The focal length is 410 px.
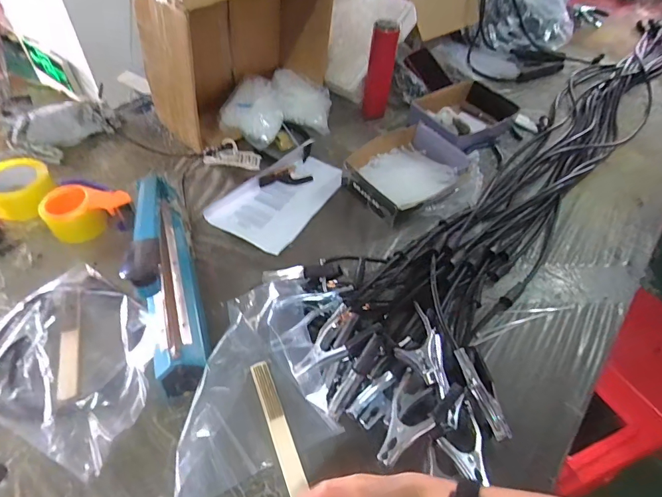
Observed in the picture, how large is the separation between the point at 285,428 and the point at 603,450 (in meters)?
0.932

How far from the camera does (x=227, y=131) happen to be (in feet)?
3.195

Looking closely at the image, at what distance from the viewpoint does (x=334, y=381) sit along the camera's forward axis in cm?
60.1

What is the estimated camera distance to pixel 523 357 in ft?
2.236

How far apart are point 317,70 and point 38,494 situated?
1.022 meters

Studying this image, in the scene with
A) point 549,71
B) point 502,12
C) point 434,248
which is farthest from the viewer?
point 502,12

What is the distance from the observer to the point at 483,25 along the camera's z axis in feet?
4.327

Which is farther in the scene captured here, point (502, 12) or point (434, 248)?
point (502, 12)

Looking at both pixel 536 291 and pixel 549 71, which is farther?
pixel 549 71

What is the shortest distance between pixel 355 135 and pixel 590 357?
2.398 ft

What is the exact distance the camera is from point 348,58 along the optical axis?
105.8cm

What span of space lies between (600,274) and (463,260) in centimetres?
27.8

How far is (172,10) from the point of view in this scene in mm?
703

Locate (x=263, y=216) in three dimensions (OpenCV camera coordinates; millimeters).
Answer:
(-140, -65, 836)

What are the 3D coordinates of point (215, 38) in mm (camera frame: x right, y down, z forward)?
(-268, -487, 942)

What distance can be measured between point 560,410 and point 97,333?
734 mm

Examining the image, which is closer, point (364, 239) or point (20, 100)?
point (364, 239)

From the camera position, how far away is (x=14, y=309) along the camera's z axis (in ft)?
2.152

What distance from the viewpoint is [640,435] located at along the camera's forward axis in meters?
0.960

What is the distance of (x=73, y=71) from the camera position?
1596 millimetres

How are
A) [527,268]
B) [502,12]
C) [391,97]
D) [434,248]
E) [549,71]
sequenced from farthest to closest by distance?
[502,12]
[549,71]
[391,97]
[527,268]
[434,248]

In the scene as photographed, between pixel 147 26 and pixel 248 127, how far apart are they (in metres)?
0.273

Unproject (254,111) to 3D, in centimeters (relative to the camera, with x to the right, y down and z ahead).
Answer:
(-17.6, -31.6, 93.6)
